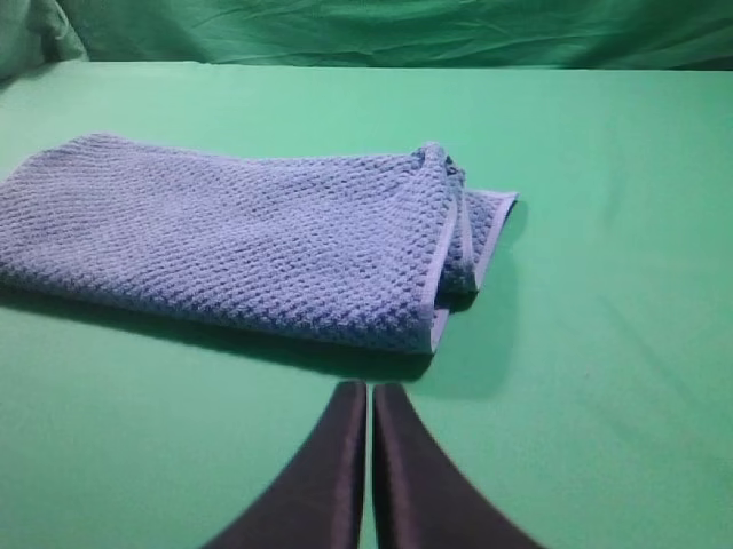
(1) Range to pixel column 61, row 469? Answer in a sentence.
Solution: Relative to the camera, pixel column 61, row 469 sits at a depth of 34 centimeters.
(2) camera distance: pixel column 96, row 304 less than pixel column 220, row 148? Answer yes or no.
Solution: Yes.
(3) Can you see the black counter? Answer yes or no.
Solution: No.
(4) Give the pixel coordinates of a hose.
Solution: I don't see a hose.
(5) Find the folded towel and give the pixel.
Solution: column 239, row 239
